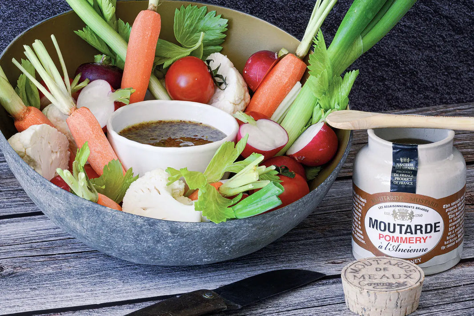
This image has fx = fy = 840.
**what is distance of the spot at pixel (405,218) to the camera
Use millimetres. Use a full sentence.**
In camera coordinates, the spot at pixel (405,218) has a depth of 577mm.

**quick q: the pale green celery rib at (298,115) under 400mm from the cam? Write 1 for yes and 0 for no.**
0

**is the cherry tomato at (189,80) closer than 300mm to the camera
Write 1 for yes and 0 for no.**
0

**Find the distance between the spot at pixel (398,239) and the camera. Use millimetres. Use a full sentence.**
Along the camera's viewing axis, the spot at pixel (398,239) is 584mm out.

